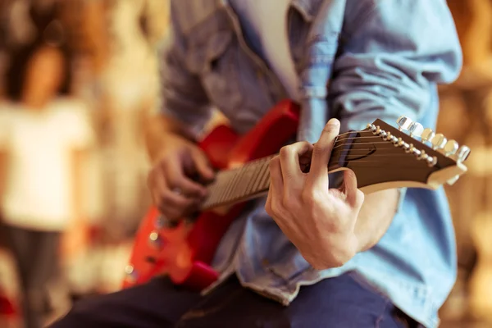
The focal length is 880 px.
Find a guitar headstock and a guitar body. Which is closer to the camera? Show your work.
Guitar headstock: at (400, 156), depth ≈ 134.2 cm
Guitar body: at (208, 225), depth ≈ 185.3 cm
Compare the depths: 134.2 < 185.3
Closer: guitar headstock
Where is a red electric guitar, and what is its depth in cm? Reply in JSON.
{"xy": [251, 179], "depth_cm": 166.0}
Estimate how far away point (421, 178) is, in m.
1.316
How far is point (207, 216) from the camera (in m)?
1.870
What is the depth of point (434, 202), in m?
1.680
